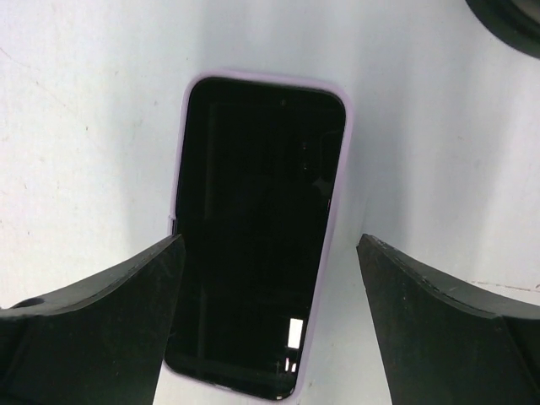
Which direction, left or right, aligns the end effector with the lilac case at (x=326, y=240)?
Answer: Relative to the gripper, the lilac case at (x=326, y=240) is on the right.
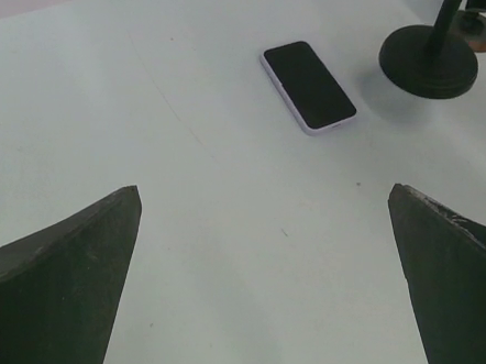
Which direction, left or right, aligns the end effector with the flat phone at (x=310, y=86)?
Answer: Relative to the gripper, the flat phone at (x=310, y=86) is on the right.
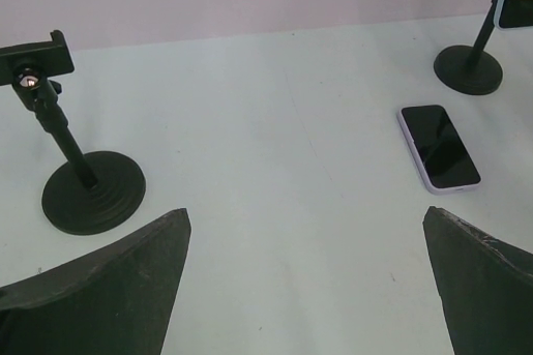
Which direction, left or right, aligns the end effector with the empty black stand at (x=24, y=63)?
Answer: Relative to the gripper, the empty black stand at (x=24, y=63) is on the left.
